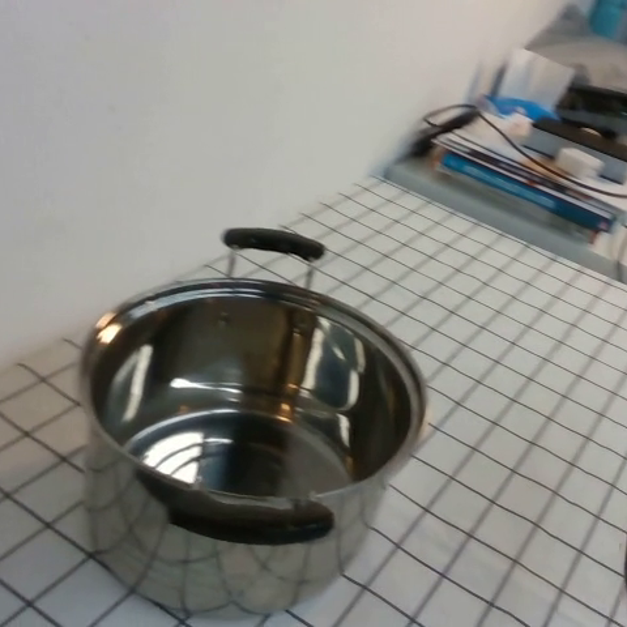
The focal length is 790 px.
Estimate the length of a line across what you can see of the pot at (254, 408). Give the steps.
Real size ≈ 20.2 cm
Opposite edges: (87, 452), (417, 439)
Size in the image = √((417 − 87)² + (452 − 439)²) = 330 px
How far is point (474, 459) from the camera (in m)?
0.712
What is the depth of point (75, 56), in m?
0.553
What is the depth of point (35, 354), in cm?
67.6
